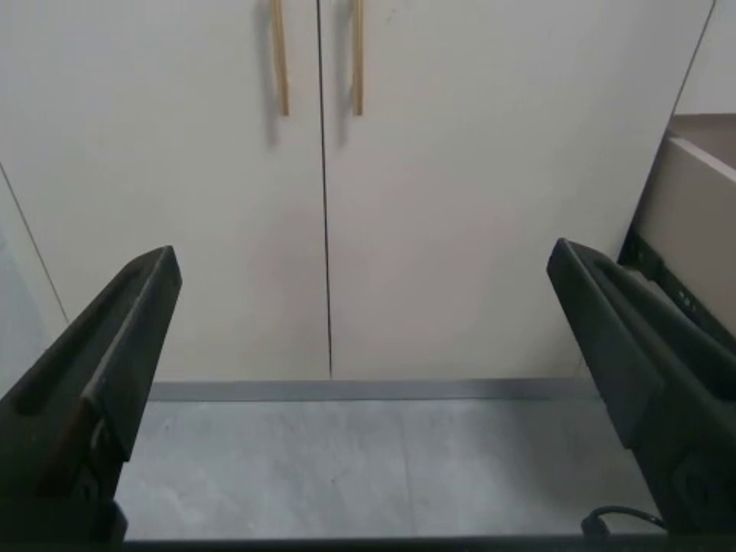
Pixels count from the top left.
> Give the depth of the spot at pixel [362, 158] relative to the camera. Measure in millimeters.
609 millimetres
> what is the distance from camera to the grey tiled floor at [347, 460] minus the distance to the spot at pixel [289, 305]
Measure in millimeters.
119 millimetres
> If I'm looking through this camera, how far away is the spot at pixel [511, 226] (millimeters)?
684 millimetres
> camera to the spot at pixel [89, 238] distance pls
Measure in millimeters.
644 millimetres
